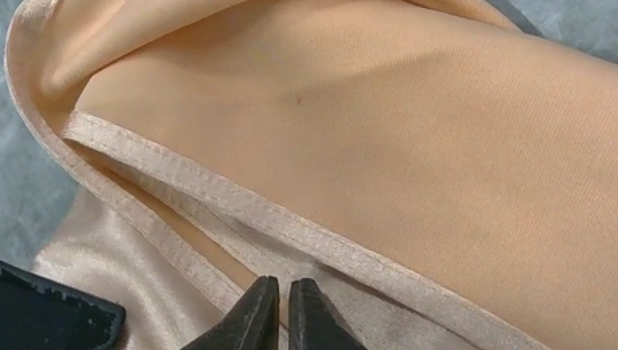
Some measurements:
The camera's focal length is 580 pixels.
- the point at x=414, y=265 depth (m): 0.128
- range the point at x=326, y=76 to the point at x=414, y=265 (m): 0.049
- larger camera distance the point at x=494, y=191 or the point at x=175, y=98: point at x=175, y=98
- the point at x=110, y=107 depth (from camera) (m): 0.157
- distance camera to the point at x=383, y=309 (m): 0.138
